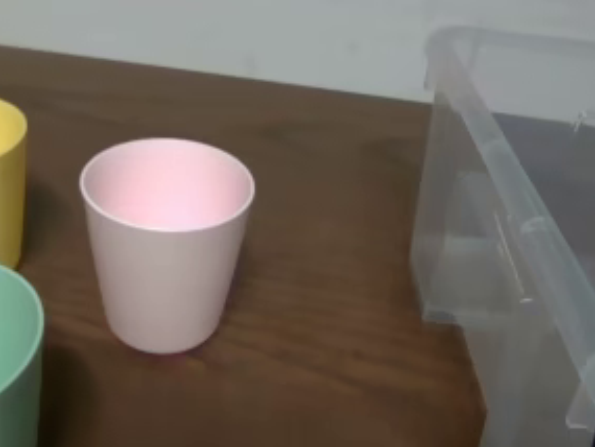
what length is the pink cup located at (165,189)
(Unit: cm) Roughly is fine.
10 centimetres
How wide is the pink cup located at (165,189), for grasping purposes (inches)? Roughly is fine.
3 inches
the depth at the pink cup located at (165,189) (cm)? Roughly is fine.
34 centimetres
